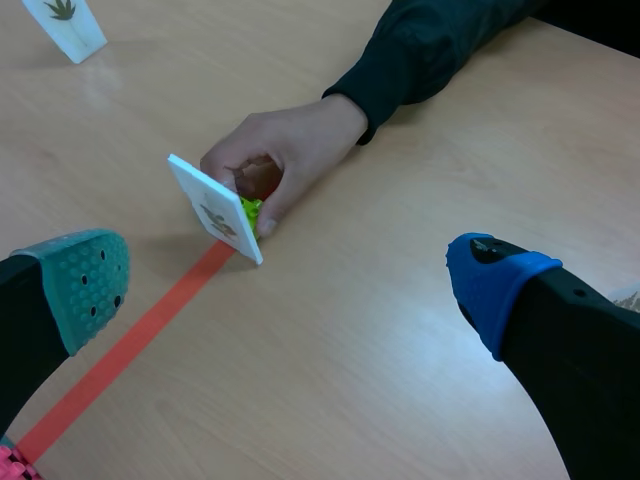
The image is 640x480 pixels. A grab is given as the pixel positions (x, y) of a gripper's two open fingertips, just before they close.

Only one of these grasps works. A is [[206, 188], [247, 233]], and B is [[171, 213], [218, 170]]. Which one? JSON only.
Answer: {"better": "B", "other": "finger_hits_object"}

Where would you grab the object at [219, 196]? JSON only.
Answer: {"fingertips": [[163, 191], [262, 215]]}

